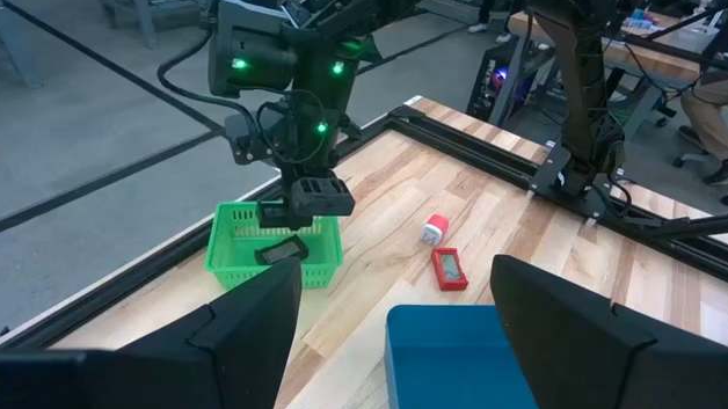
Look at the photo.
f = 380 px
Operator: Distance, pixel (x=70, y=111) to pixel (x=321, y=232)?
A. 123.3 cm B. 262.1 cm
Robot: B
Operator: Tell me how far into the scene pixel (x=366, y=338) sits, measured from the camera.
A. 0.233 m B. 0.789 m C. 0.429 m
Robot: C
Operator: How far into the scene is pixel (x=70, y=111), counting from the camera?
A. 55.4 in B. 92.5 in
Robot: B
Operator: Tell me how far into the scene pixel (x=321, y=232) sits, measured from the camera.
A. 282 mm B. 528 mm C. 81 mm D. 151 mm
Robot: B
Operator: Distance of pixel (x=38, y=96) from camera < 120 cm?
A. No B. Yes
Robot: A
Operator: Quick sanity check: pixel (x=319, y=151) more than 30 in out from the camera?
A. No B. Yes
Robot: A
